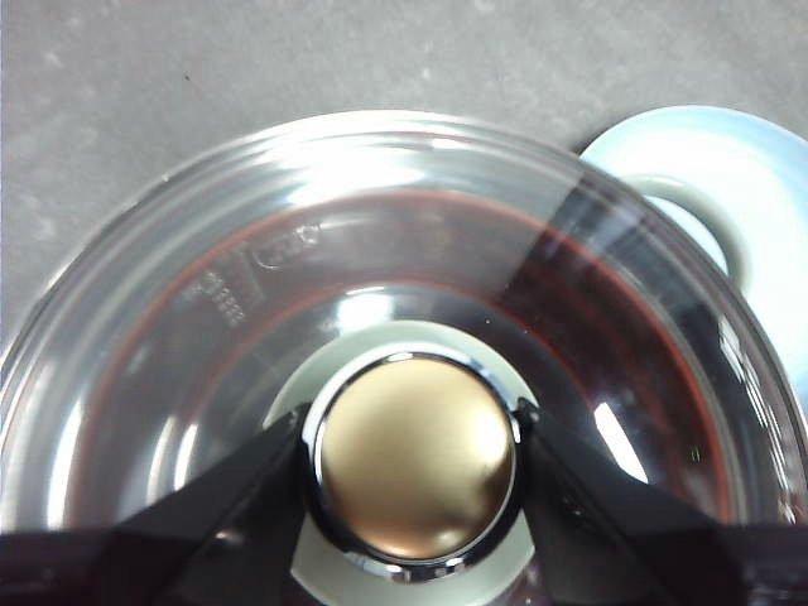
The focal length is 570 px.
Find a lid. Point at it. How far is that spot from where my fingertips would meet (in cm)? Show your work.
Where the fingertips would meet: at (413, 419), depth ≈ 13.3 cm
Lid: at (282, 258), depth ≈ 17.3 cm
Forward = object depth − fingertip depth = 17.3 − 13.3 = 4.0 cm
Right of the fingertips ≈ -3.9 cm
Down from the fingertips ≈ -4.1 cm
Distance = √(forward² + right² + down²) = √(4.0² + (-3.9)² + (-4.1)²) = 6.9 cm
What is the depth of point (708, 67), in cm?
40.0
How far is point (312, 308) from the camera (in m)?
0.178
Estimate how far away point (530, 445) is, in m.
0.110
